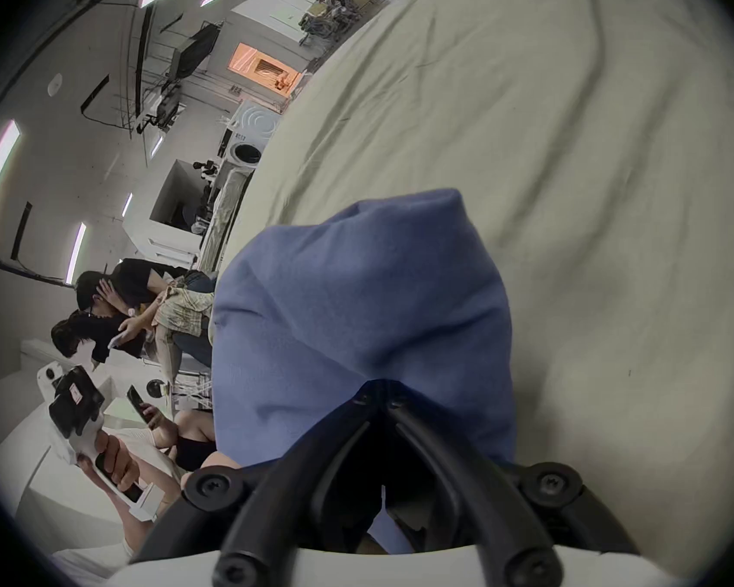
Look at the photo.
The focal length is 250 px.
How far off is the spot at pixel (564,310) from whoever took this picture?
~72 mm
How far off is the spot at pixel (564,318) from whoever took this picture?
~71 mm
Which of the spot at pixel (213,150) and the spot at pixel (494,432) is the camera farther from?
the spot at pixel (213,150)
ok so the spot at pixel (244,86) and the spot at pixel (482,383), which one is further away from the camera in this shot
the spot at pixel (244,86)
